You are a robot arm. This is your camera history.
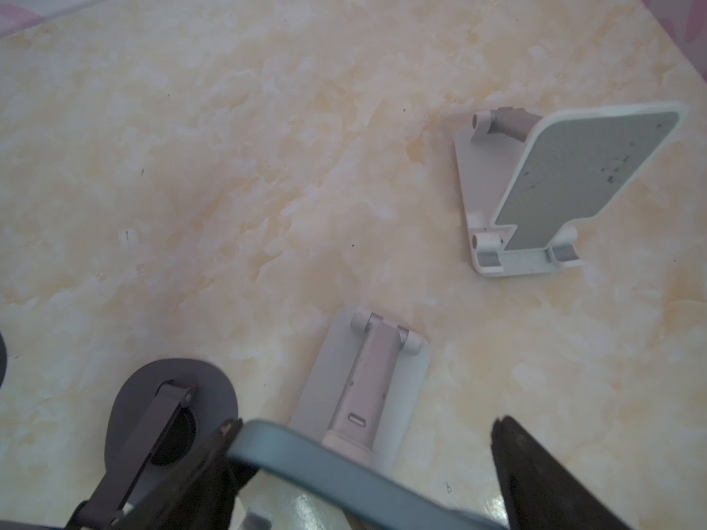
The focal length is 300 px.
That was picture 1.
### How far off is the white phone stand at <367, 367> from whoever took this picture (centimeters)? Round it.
15 centimetres

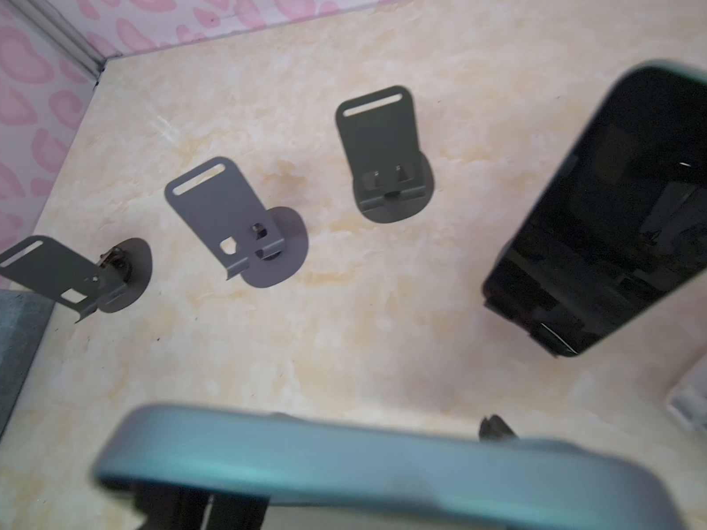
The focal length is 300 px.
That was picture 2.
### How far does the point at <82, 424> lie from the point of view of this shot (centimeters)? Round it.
32 centimetres

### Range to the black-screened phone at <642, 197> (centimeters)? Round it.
12 centimetres

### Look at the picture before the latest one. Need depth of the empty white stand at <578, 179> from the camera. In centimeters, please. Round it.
14 centimetres

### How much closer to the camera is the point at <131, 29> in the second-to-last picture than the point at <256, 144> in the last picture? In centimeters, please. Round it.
10 centimetres

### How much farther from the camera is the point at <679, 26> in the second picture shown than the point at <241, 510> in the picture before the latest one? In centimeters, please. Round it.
9 centimetres

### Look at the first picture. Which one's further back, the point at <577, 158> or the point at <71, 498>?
The point at <71, 498>

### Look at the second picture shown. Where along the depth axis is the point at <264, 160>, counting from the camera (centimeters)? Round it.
36 centimetres

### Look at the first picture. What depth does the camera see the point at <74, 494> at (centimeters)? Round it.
19 centimetres

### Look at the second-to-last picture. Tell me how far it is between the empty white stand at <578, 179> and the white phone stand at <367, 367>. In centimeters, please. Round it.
14 centimetres

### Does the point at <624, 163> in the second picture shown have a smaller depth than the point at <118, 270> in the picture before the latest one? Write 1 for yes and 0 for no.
1

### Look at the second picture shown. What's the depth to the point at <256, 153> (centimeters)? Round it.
37 centimetres

